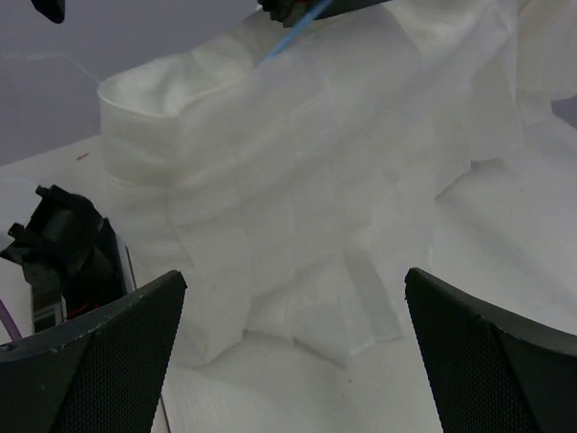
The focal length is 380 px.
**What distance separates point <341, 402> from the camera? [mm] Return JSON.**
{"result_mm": 376}

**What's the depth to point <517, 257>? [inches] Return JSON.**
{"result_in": 18.0}

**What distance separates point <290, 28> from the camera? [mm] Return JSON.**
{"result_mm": 208}

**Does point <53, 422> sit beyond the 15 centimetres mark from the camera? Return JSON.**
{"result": false}

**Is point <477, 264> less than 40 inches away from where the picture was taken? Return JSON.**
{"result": true}

